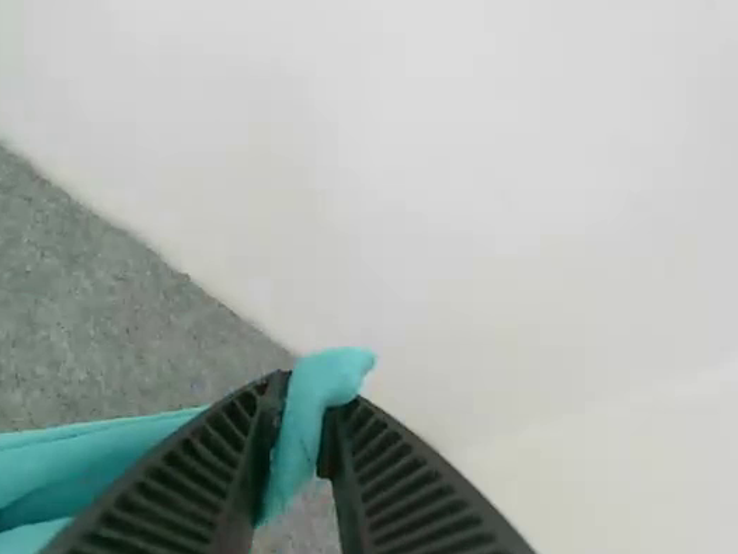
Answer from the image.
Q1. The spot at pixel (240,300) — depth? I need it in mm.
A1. The depth is 545 millimeters.

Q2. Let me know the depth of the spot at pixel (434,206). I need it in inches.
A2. About 18.8 inches from the camera.

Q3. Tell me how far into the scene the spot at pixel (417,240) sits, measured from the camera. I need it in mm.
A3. Its depth is about 501 millimeters.

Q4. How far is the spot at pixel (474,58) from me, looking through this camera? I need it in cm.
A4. 39.5 centimeters.

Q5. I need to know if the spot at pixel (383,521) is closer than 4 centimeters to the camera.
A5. No.

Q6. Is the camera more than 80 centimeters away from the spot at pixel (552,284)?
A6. No.

